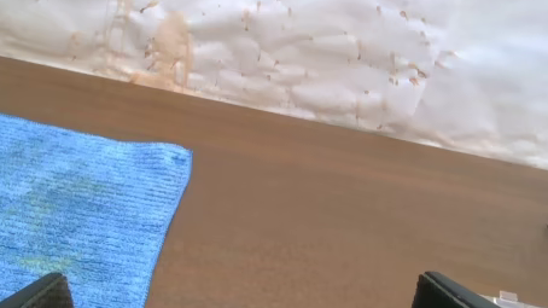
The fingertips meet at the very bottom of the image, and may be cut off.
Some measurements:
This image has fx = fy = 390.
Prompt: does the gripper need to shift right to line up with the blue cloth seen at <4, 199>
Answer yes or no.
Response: No.

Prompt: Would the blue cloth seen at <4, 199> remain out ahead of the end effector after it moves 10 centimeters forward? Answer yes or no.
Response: Yes.

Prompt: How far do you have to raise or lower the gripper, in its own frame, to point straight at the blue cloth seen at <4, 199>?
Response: Down by 11.8 centimeters.

